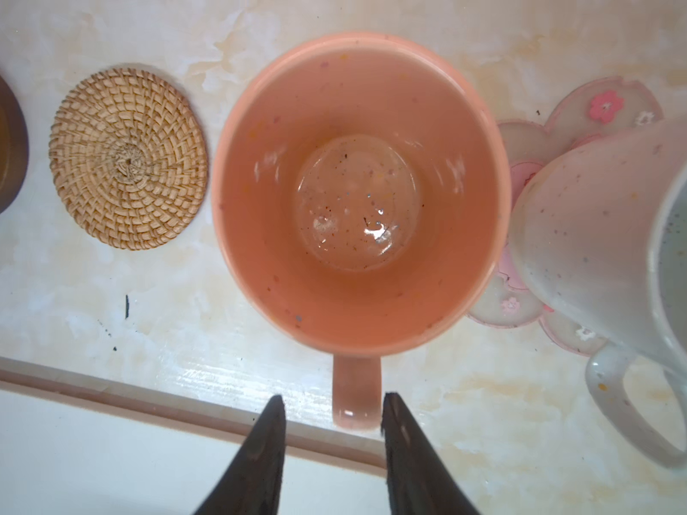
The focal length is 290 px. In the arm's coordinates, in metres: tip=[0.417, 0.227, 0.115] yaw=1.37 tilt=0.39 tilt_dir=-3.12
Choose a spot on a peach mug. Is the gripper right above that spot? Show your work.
Peach mug: pixel (362, 170)
Spot straight below the gripper: (332, 391)
Error right in the image ≈ 0.011 m
Error up in the image ≈ 0.085 m
Image right, in the arm's axes = (cos(yaw), sin(yaw)) = (cos(1.37), sin(1.37)) = (0.199, 0.980)
Image up, in the arm's axes = (-sin(yaw), cos(yaw)) = (-0.980, 0.199)
Move = error right · image right + error up · image up = 0.011 · (0.199, 0.980) + 0.085 · (-0.980, 0.199) = (-0.081, 0.028) m
New position = tip + move = (0.417, 0.227) + (-0.081, 0.028) = (0.336, 0.255) m
Distance to move = √((-0.081)² + 0.028²) = 0.086 m
Lined up (within 0.02 m)? 0.086 ≥ 0.02, so no
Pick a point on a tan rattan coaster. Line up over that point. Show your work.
Tan rattan coaster: pixel (127, 147)
Spot straight below the gripper: (332, 391)
Error right in the image ≈ -0.140 m
Error up in the image ≈ 0.102 m
Image right, in the arm's axes = (cos(yaw), sin(yaw)) = (cos(1.37), sin(1.37)) = (0.199, 0.980)
Image up, in the arm's axes = (-sin(yaw), cos(yaw)) = (-0.980, 0.199)
Move = error right · image right + error up · image up = -0.140 · (0.199, 0.980) + 0.102 · (-0.980, 0.199) = (-0.128, -0.117) m
New position = tip + move = (0.417, 0.227) + (-0.128, -0.117) = (0.289, 0.110) m
Distance to move = √((-0.128)² + (-0.117)²) = 0.173 m
Lined up to begin with (within 0.02 m)? 0.173 ≥ 0.02, so no
